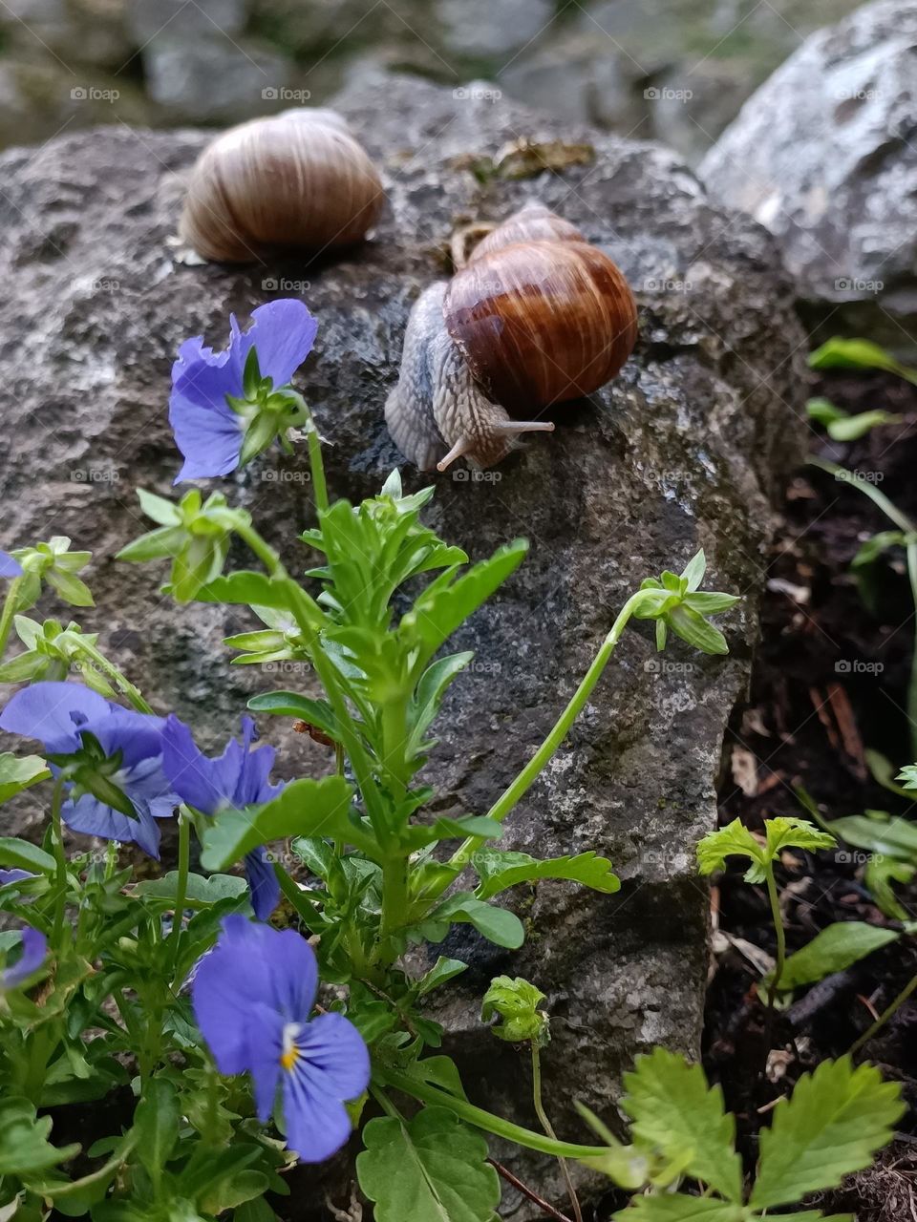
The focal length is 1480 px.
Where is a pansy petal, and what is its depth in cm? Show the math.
Pixel: (230, 995)
Opposite edges: (229, 1073), (235, 913)
Size in pixels = √((235 - 229)² + (1073 - 913)²) = 160 px
Physical size ≈ 2.4 cm
Depth = focal length · physical size / size in pixels = 1480 · 2.4 / 160 = 22.2 cm
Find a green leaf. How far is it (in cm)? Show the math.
Pixel: (283, 821)
Opposite edges: (203, 843), (350, 802)
Size in pixels = √((350 - 203)² + (843 - 802)²) = 153 px
Physical size ≈ 2.3 cm
Depth = focal length · physical size / size in pixels = 1480 · 2.3 / 153 = 22.2 cm
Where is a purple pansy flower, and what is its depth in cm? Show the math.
Pixel: (280, 1033)
Opposite edges: (223, 920), (341, 1146)
Size in pixels = √((341 - 223)² + (1146 - 920)²) = 255 px
Physical size ≈ 3.9 cm
Depth = focal length · physical size / size in pixels = 1480 · 3.9 / 255 = 22.6 cm
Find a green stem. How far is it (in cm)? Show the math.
Pixel: (551, 737)
Opposite edges: (461, 867), (640, 596)
Size in pixels = √((640 - 461)² + (867 - 596)²) = 325 px
Physical size ≈ 5.8 cm
Depth = focal length · physical size / size in pixels = 1480 · 5.8 / 325 = 26.4 cm
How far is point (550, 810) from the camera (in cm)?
31.4
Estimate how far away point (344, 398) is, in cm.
37.2
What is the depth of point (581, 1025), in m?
0.30
